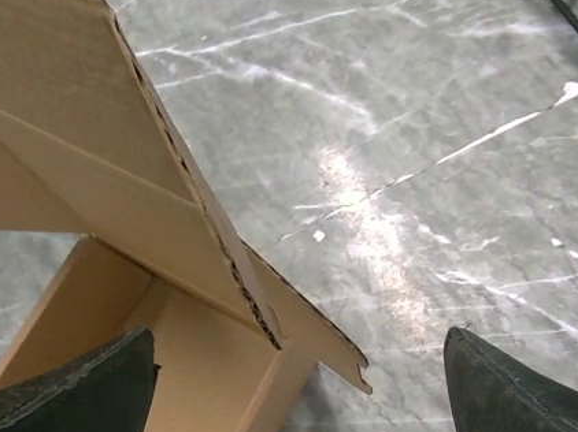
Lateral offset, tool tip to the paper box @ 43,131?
0.067 m left.

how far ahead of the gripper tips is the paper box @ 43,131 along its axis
0.037 m.

